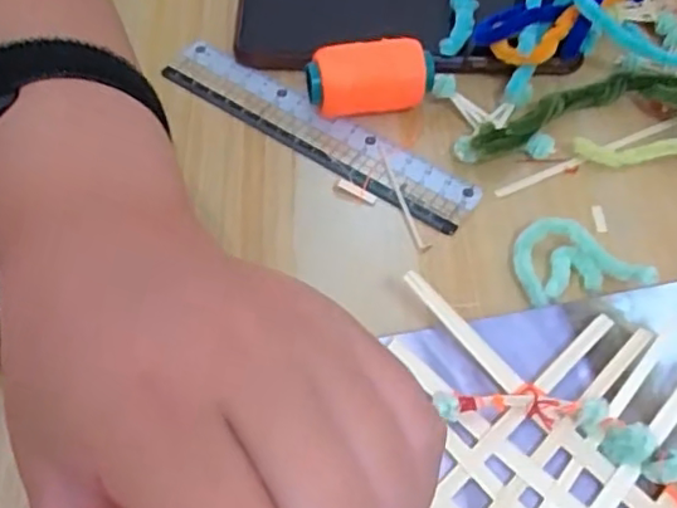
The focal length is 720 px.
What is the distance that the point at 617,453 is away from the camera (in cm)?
23.5

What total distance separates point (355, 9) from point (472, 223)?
174 millimetres

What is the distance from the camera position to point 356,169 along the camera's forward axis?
313 mm

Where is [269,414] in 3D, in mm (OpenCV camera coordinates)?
(-13, 29, 132)

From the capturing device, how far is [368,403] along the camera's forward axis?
14.7 centimetres

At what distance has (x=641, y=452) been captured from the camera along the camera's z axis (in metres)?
0.231

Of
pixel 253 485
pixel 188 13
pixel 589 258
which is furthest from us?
pixel 188 13

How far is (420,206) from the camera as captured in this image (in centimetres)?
30.3

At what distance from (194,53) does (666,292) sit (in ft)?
0.773

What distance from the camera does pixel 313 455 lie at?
0.132 m

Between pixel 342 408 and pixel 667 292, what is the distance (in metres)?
0.183

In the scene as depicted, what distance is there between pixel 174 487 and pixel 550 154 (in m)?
0.243

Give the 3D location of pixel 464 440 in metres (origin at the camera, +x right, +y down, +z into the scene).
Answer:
(0.042, 0.062, 0.239)

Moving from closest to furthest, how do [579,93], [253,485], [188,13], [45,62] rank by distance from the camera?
1. [253,485]
2. [45,62]
3. [579,93]
4. [188,13]

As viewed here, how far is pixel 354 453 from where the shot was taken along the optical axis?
0.138 meters

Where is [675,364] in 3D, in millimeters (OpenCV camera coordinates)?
(120, 39, 257)

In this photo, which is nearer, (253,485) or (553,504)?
(253,485)

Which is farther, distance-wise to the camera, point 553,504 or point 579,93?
point 579,93

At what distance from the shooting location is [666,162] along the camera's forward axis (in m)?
0.317

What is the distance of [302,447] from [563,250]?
0.608ft

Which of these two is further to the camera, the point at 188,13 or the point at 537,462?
the point at 188,13

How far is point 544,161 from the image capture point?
0.318 meters

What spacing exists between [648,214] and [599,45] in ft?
0.297
